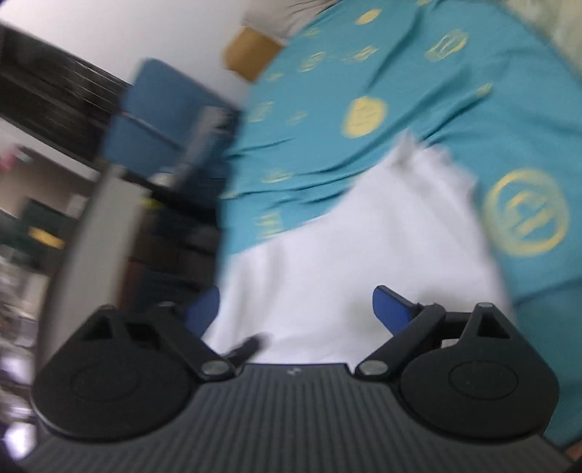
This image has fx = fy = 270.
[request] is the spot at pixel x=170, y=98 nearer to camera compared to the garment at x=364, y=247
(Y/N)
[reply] N
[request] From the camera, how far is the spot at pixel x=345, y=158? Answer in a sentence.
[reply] The depth is 34.8cm.
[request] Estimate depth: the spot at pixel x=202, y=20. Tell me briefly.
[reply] Roughly 93.9cm.
